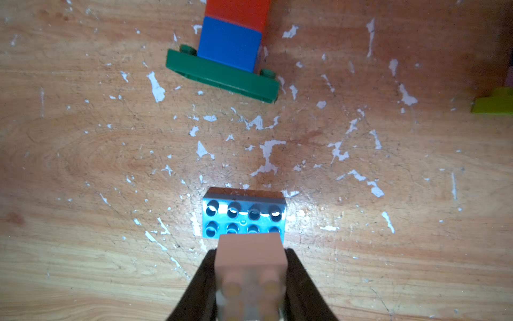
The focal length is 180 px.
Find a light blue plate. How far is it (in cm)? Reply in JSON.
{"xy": [244, 216], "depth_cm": 13.4}
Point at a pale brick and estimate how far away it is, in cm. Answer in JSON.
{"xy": [251, 258], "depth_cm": 7.5}
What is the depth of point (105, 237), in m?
0.160
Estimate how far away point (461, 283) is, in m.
0.148
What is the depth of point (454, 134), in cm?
12.7
